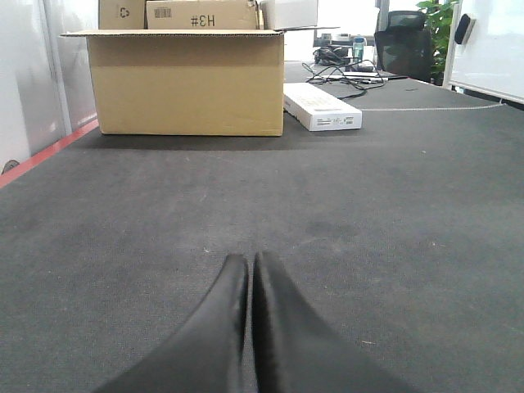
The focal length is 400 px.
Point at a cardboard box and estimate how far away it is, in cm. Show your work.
Position in the image: (164, 82)
Edges: (92, 83), (282, 83)
Apparent size = 282 - 92 = 190 px
True size ≈ 43.6 cm
Distance = focal length * true size / apparent size = 400 * 43.6 / 190 = 91.8 cm
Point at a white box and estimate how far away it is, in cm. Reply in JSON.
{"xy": [282, 14], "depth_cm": 82.1}
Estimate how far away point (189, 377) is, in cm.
6.0
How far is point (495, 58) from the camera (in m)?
1.399
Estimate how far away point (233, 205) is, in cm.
60.0
